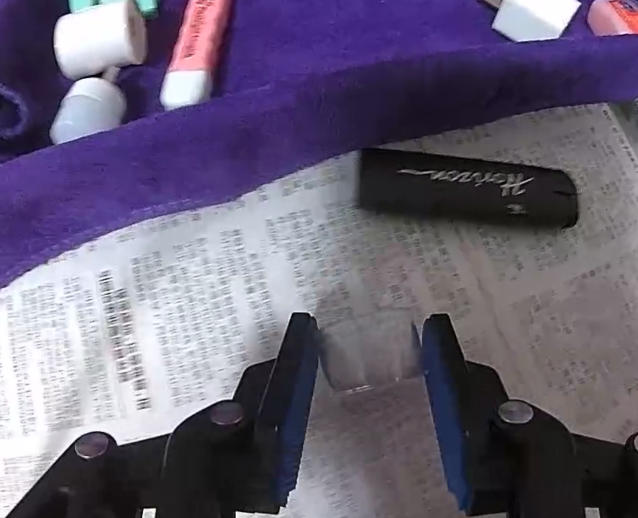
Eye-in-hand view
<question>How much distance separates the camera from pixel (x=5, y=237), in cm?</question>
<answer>The camera sees pixel (x=5, y=237) at a depth of 13 cm.</answer>
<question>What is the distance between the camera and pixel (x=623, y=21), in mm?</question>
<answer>Relative to the camera, pixel (x=623, y=21) sits at a depth of 156 mm.</answer>
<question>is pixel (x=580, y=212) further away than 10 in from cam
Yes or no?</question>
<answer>no</answer>
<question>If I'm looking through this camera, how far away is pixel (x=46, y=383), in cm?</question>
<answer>The distance from the camera to pixel (x=46, y=383) is 13 cm.</answer>
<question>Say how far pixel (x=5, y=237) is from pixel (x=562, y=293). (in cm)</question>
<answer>The distance of pixel (x=5, y=237) from pixel (x=562, y=293) is about 19 cm.</answer>
